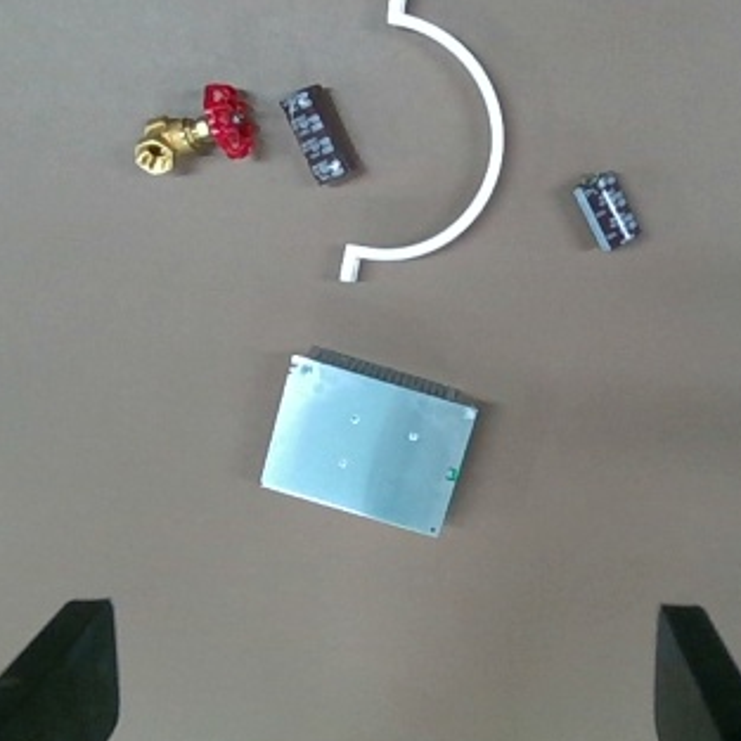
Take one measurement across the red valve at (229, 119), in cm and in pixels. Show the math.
Physical size ≈ 4.9 cm
Opposite edges: (220, 84), (239, 157)
Apparent size = √((239 − 220)² + (157 − 84)²) = 75 px
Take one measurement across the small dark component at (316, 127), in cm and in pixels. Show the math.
Physical size ≈ 6.3 cm
Opposite edges: (301, 91), (340, 180)
Apparent size = √((340 − 301)² + (180 − 91)²) = 97 px
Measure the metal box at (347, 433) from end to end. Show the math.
Physical size ≈ 12.8 cm
Opposite edges: (280, 413), (459, 467)
Apparent size = √((459 − 280)² + (467 − 413)²) = 187 px
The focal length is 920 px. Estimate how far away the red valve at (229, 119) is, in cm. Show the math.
Distance = focal length × physical size / apparent size = 920 × 4.9 / 75 = 60.1 cm
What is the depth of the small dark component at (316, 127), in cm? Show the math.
Distance = focal length × physical size / apparent size = 920 × 6.3 / 97 = 59.8 cm
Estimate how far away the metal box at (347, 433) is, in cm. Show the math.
Distance = focal length × physical size / apparent size = 920 × 12.8 / 187 = 63.0 cm
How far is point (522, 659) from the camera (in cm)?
68.7
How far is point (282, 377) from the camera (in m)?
0.662
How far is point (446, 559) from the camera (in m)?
0.677
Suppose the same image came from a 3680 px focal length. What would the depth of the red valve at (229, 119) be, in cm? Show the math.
Distance = focal length × physical size / apparent size = 3680 × 4.9 / 75 = 240.4 cm
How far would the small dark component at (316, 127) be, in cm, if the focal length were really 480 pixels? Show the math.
Distance = focal length × physical size / apparent size = 480 × 6.3 / 97 = 31.2 cm
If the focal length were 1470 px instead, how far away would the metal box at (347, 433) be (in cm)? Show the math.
Distance = focal length × physical size / apparent size = 1470 × 12.8 / 187 = 100.6 cm
